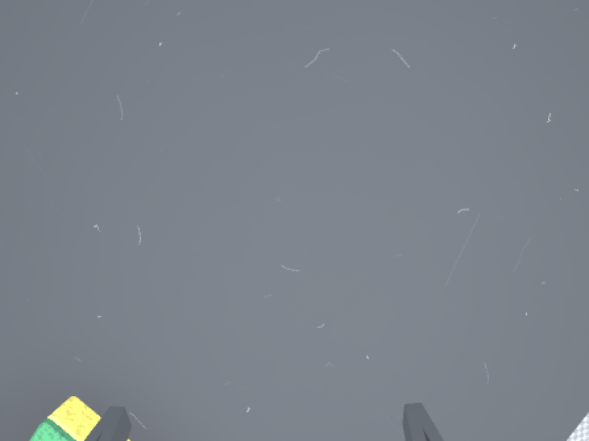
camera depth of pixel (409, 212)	18.8 centimetres
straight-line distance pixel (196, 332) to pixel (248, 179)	6.5 centimetres
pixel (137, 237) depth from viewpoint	19.1 centimetres
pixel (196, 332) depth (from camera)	19.3 centimetres
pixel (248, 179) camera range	18.9 centimetres
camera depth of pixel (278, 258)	19.0 centimetres
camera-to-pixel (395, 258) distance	18.9 centimetres
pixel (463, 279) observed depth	18.9 centimetres
